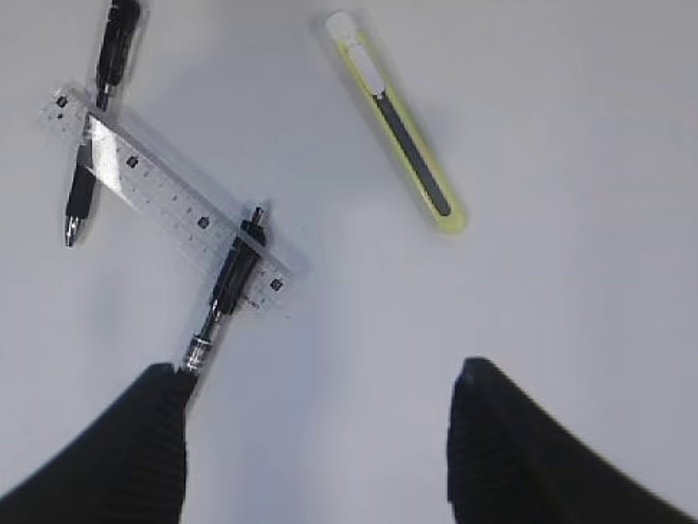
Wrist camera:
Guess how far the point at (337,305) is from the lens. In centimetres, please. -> About 37 centimetres.
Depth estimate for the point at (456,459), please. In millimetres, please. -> About 115 millimetres.
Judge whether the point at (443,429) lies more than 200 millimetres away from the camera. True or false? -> True.
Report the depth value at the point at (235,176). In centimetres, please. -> About 37 centimetres.
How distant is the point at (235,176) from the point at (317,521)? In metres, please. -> About 0.18 metres.
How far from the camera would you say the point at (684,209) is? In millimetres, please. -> About 359 millimetres.
